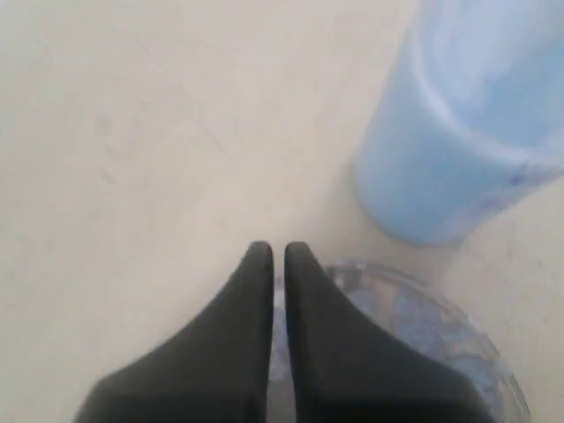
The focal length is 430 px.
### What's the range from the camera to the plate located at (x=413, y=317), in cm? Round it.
Approximately 26 centimeters

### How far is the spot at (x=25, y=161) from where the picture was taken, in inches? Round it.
Approximately 12 inches

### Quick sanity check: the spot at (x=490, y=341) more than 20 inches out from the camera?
No

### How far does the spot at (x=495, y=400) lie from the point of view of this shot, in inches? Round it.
Approximately 10 inches

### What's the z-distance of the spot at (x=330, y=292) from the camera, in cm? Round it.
Approximately 9 centimeters

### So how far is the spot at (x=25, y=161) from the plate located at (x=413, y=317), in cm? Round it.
Approximately 28 centimeters

